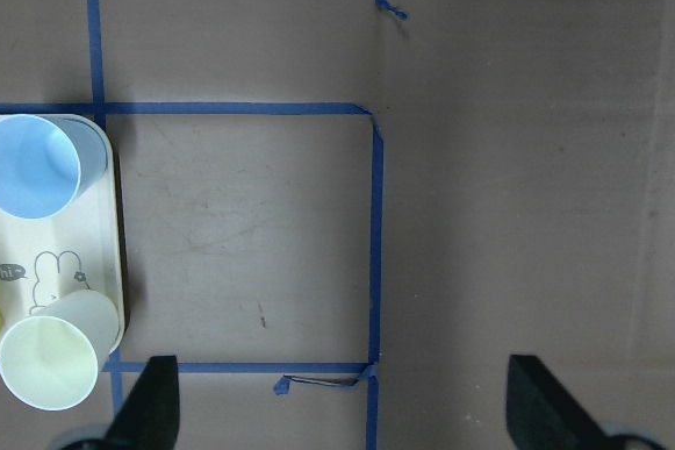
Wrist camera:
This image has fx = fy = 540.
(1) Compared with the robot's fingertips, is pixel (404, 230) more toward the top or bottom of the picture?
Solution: top
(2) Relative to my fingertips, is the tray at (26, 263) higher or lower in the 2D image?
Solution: higher
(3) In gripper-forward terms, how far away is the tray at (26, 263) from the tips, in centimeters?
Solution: 31.8 cm
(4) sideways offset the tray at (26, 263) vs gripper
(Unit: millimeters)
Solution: 267 mm left
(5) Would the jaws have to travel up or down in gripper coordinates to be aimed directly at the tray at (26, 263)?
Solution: down
